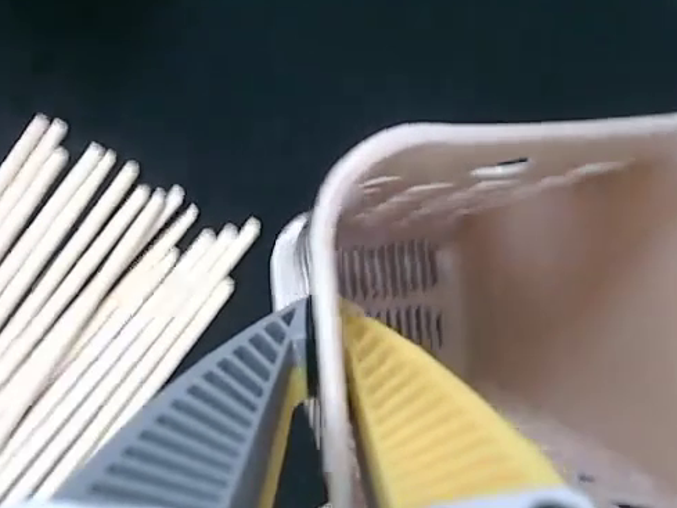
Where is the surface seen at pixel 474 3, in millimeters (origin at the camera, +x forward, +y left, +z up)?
(262, -58, 106)

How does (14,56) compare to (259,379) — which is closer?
(259,379)

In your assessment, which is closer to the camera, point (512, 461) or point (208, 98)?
point (512, 461)

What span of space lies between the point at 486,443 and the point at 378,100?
0.181 meters

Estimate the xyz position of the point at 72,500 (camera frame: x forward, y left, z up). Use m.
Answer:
(0.082, 0.033, -0.031)

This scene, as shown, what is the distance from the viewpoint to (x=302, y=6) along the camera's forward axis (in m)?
0.251

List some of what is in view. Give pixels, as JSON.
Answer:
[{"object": "basket wall", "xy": [573, 284]}]

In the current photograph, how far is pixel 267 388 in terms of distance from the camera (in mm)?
105

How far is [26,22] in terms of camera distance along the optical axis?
0.230 meters

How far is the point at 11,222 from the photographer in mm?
220

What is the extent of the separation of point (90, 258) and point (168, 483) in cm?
15.5

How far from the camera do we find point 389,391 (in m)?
0.105

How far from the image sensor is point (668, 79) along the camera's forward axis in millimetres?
273

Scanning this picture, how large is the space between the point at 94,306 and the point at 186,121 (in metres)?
0.075

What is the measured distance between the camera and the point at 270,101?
0.242 metres

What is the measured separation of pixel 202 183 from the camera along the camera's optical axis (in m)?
0.235

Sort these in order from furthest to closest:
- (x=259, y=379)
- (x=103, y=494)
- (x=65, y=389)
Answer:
(x=65, y=389), (x=259, y=379), (x=103, y=494)

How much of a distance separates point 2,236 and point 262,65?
0.366 feet
